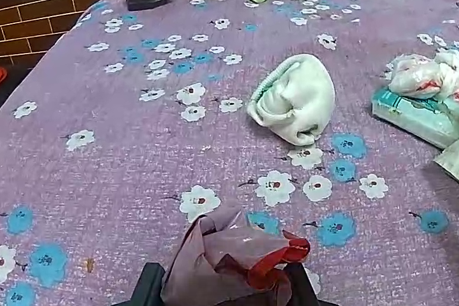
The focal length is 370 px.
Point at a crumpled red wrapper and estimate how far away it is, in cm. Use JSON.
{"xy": [226, 283], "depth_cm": 8.9}
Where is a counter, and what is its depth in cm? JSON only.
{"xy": [118, 140], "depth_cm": 25.2}
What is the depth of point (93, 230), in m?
0.19
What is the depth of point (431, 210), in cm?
19.0
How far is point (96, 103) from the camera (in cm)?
29.4
